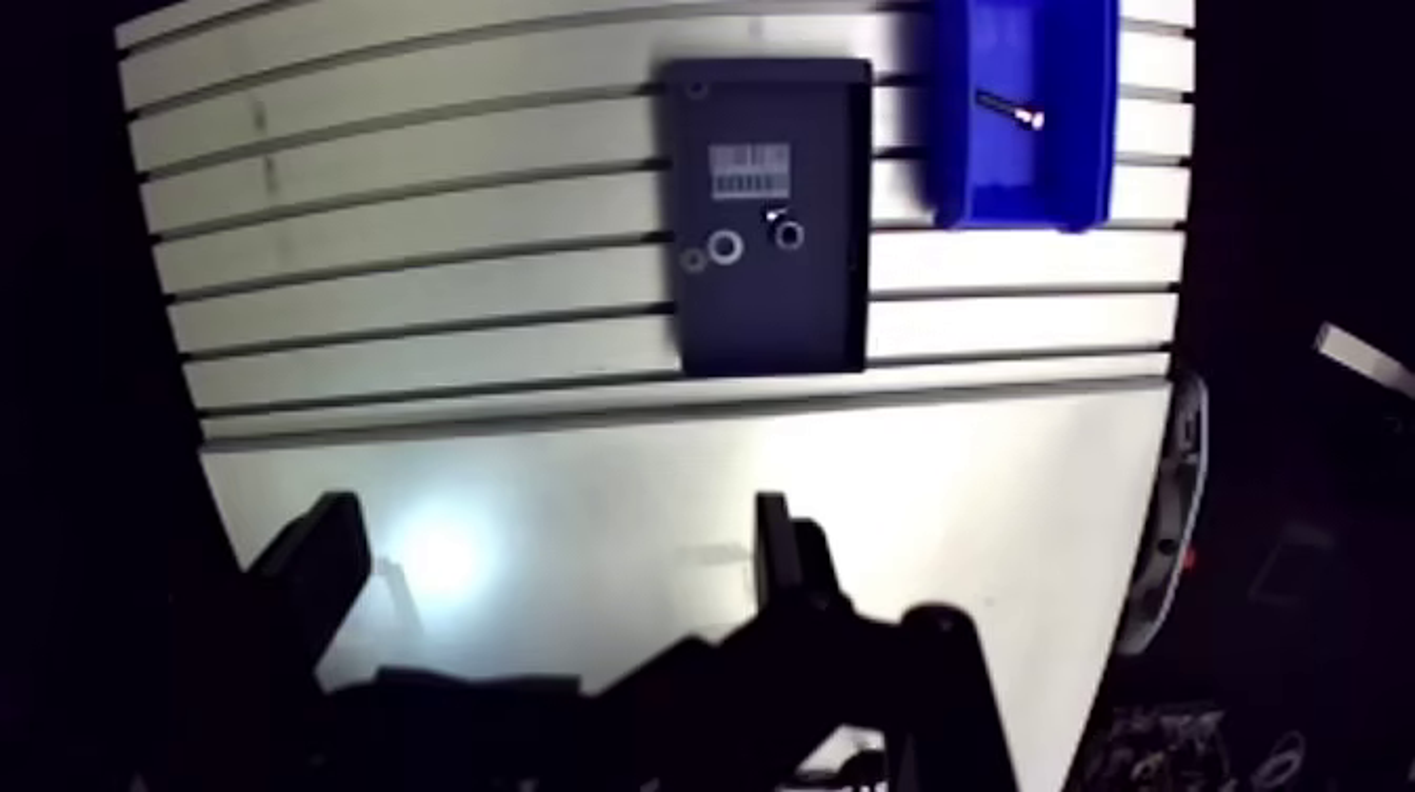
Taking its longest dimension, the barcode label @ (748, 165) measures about 5.2 centimetres.
